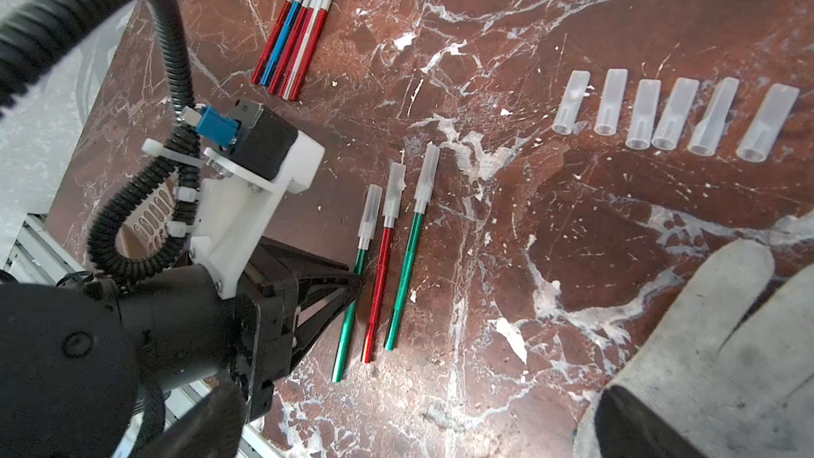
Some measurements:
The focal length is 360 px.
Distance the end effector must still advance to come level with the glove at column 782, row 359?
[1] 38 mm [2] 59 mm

2

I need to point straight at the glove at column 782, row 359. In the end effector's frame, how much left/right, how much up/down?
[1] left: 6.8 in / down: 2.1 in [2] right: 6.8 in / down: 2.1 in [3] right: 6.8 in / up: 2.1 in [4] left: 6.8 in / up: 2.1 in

2

